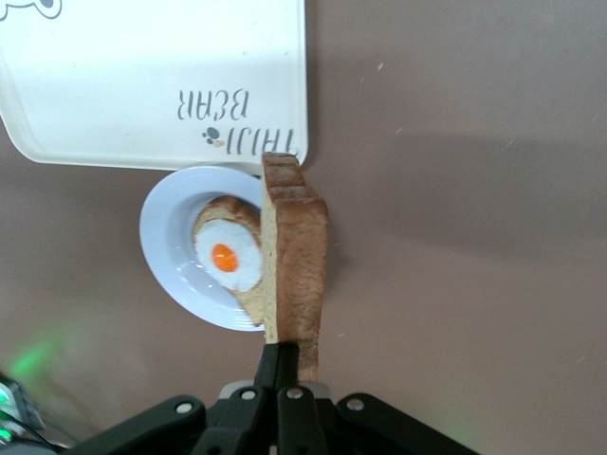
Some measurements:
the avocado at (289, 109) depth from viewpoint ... Not in this picture.
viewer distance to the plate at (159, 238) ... 44.0 cm.
